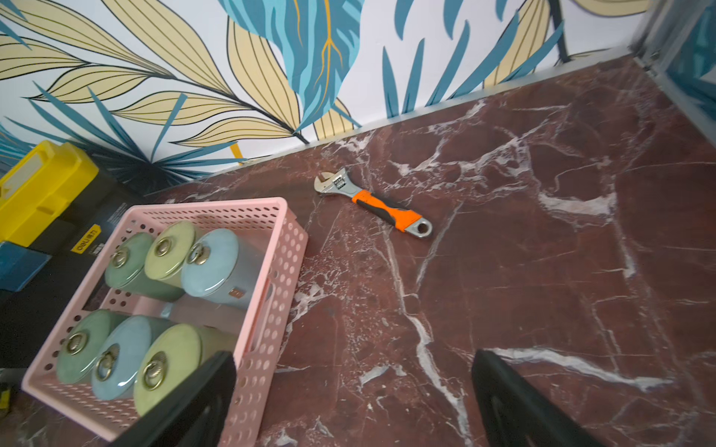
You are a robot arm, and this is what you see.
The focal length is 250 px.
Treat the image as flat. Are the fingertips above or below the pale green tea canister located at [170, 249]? Below.
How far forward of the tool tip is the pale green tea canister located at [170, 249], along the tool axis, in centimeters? 21.1 cm.
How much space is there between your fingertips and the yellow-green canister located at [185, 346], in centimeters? 24.6 cm.
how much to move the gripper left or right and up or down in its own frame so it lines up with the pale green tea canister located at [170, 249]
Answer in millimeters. Left by 237 mm, down by 89 mm.
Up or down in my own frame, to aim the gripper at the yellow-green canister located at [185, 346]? Down.
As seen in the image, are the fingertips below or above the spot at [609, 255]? Below.
